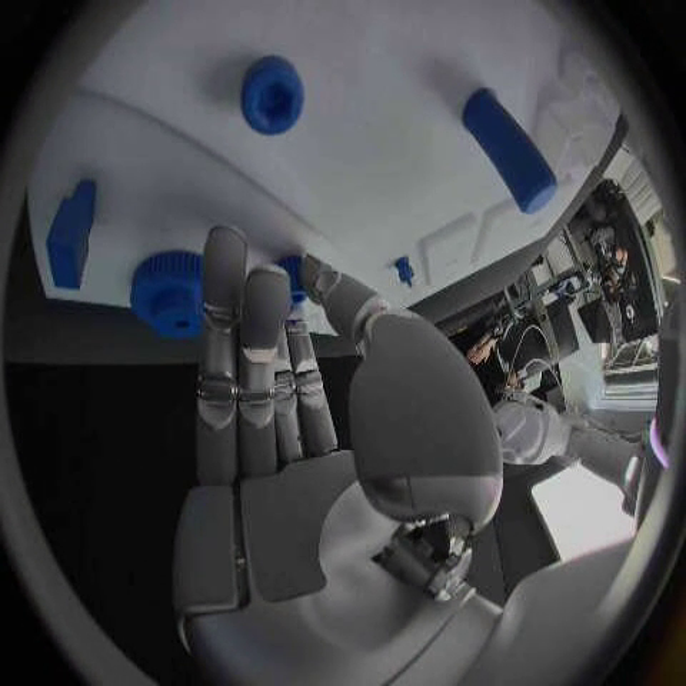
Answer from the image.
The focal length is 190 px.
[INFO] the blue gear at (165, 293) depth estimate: 3.0 in
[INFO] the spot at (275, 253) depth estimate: 4.2 in
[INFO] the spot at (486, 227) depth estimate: 5.4 in
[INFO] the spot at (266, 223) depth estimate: 3.4 in
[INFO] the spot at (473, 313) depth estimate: 42.8 in
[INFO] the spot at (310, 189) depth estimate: 3.0 in
